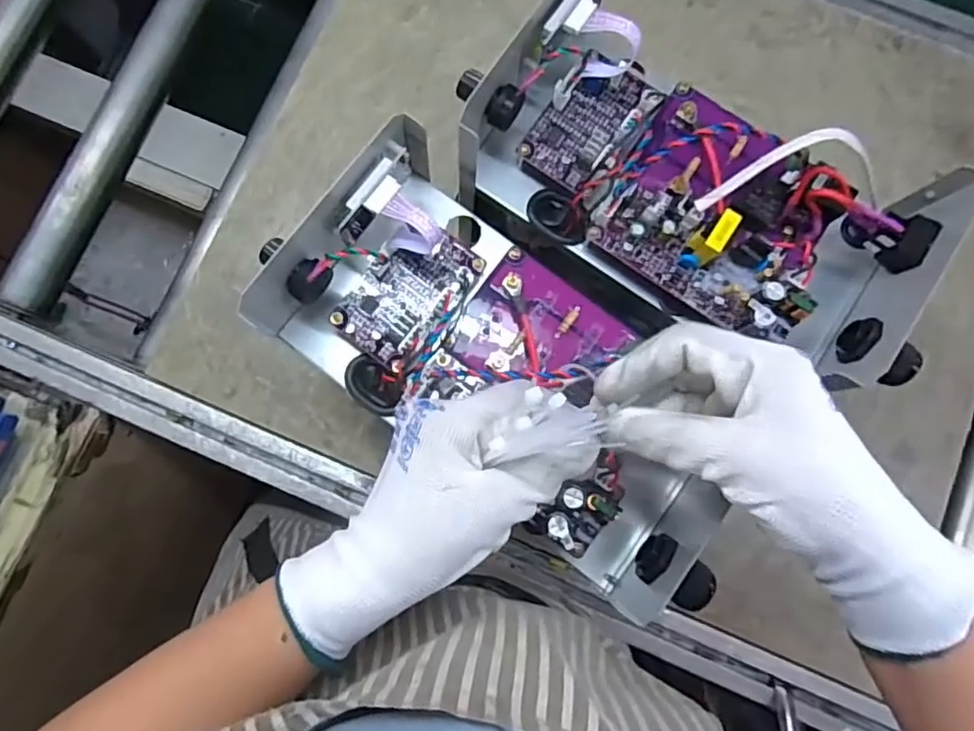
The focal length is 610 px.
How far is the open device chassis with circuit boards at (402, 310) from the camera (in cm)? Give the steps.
Opposite edges: (313, 206), (718, 527)
Actual span ≈ 32.0 cm
Span in pixels = √((718 − 313)² + (527 − 206)²) = 517 px
Depth = focal length × actual span ÷ span in pixels = 610 × 32.0 ÷ 517 = 37.8 cm
